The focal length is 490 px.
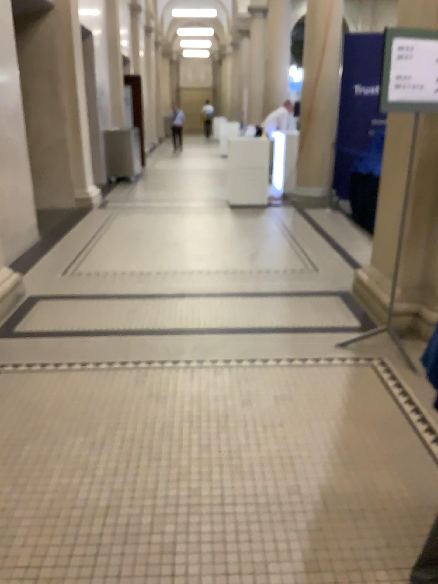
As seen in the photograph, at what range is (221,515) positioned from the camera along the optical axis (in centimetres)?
185

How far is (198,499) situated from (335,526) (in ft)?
1.71

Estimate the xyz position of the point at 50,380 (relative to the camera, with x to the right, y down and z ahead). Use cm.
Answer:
(-94, 53, 276)

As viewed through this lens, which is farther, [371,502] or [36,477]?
[36,477]

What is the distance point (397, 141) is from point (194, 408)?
6.15 ft

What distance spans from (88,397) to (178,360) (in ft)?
1.97

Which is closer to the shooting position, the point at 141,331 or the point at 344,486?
the point at 344,486

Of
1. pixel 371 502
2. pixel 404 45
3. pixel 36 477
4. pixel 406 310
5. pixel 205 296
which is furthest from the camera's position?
pixel 205 296

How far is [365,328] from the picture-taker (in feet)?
11.1

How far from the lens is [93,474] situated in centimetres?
206

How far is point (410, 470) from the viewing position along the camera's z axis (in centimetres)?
207

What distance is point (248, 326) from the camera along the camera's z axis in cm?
346

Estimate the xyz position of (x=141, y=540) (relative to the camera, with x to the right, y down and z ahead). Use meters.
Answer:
(-0.27, 0.90, 1.74)

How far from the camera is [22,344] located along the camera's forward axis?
3180 mm

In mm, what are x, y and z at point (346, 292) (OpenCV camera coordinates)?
(1065, 53, 4082)

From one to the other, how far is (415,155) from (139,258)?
2.95m

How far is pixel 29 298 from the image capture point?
12.8ft

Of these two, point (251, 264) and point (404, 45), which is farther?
point (251, 264)

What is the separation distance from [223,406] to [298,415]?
15.0 inches

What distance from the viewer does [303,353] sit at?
3074 millimetres

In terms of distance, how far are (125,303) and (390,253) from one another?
6.52 feet

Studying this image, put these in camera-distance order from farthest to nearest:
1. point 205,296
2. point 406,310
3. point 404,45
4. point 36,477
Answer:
point 205,296 > point 406,310 > point 404,45 > point 36,477

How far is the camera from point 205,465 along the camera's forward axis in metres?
2.10
